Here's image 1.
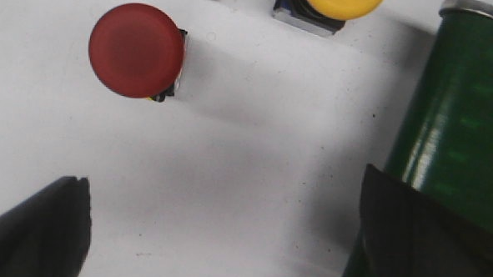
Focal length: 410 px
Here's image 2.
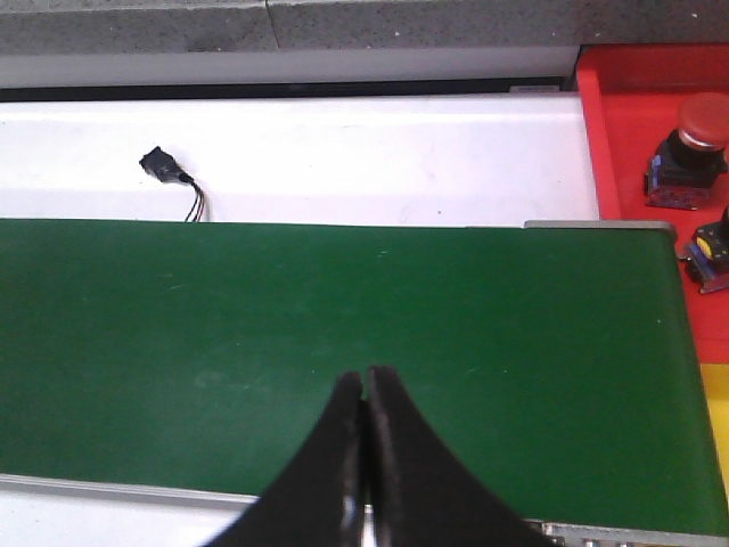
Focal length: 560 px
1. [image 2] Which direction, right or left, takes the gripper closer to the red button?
right
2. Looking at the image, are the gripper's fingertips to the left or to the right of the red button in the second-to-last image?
right
